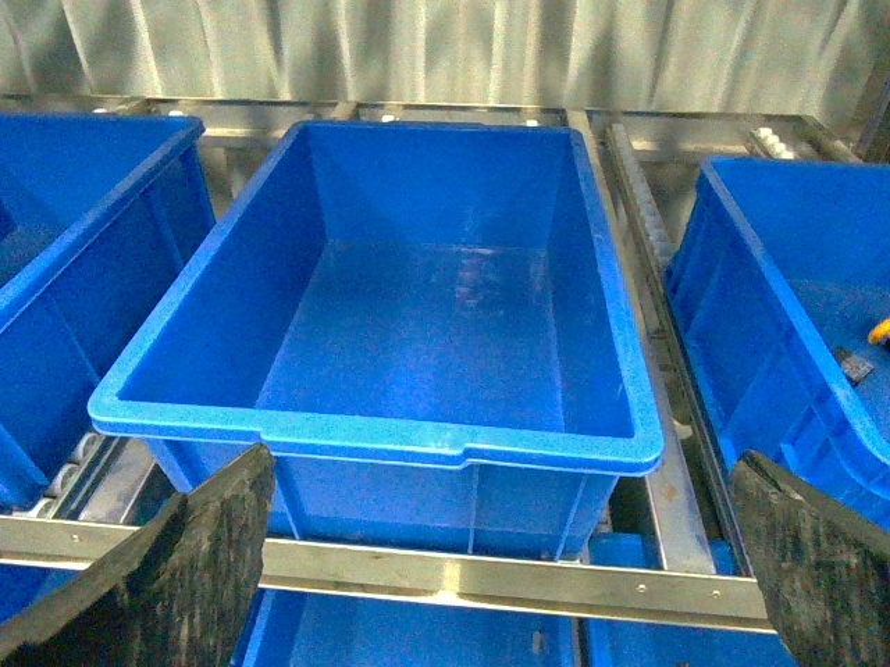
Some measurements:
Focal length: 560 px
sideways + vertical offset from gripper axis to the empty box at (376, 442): 4.7 cm to the left, 13.6 cm down
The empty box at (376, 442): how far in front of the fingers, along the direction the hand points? 16.4 cm
